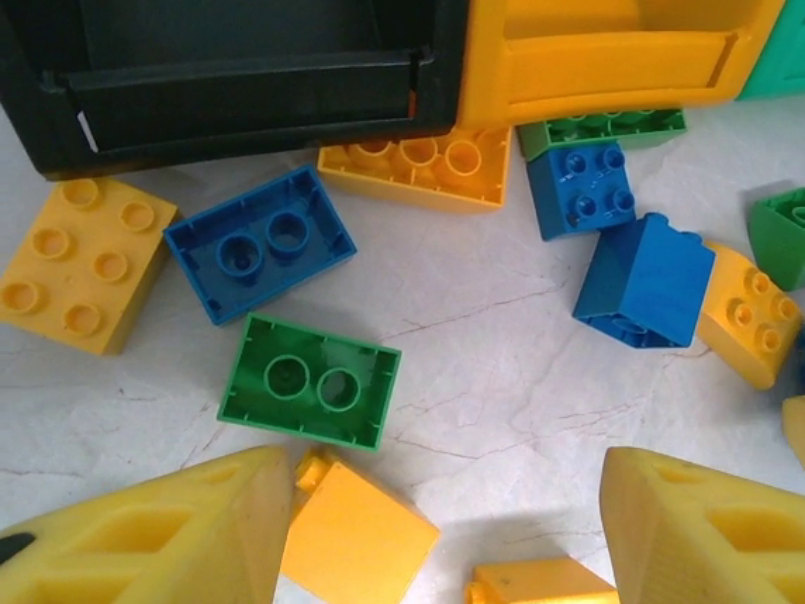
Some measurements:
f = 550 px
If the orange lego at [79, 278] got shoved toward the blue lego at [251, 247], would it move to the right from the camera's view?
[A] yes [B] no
A
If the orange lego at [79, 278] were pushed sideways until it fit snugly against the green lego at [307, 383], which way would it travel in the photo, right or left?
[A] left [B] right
B
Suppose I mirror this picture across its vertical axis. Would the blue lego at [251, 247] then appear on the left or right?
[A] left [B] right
B
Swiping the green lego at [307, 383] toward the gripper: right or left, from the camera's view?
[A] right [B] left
A
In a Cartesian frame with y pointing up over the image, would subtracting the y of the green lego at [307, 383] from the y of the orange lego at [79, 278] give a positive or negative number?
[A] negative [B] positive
B
